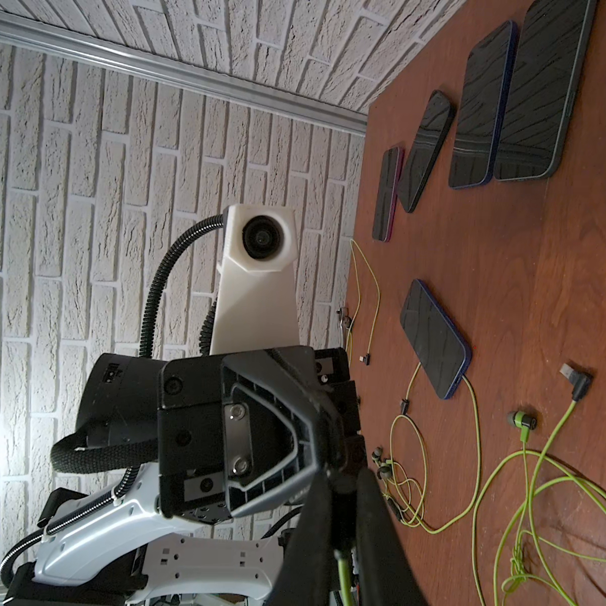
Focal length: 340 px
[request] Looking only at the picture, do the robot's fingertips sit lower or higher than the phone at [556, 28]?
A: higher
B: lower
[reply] B
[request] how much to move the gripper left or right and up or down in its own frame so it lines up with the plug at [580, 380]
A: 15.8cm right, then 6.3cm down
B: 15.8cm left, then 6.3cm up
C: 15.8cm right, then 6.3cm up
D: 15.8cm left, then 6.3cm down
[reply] A
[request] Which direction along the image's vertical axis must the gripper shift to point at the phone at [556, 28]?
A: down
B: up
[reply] B
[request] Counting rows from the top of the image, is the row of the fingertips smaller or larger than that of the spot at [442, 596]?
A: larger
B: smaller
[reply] B
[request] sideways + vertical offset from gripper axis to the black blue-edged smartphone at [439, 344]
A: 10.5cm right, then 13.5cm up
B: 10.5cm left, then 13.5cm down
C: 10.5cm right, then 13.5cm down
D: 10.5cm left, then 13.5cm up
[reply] C
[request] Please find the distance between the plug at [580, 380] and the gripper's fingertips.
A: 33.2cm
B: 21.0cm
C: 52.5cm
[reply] B
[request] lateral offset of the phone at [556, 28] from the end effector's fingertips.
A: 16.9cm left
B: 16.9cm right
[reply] B
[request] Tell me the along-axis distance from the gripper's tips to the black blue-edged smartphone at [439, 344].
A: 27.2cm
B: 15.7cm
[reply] A
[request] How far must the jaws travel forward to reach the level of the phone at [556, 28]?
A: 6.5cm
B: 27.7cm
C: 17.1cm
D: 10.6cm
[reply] B
